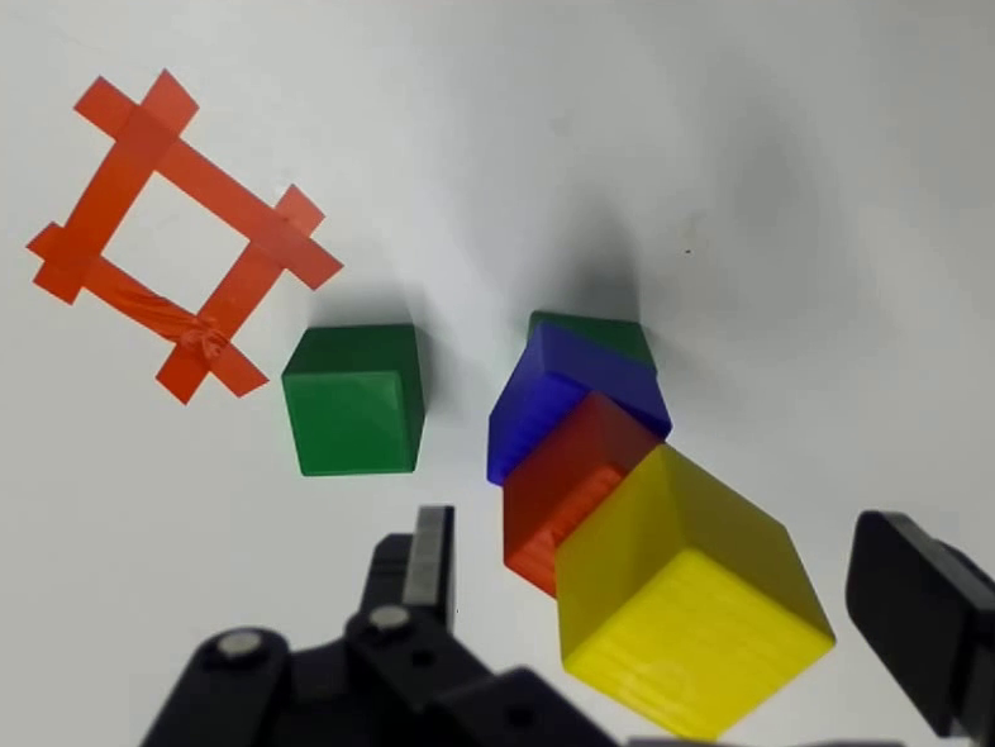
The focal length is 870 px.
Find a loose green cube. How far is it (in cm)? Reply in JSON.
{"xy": [355, 409], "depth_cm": 35.3}
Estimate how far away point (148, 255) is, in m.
0.376
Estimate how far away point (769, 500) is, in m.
0.429
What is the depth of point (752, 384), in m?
0.398
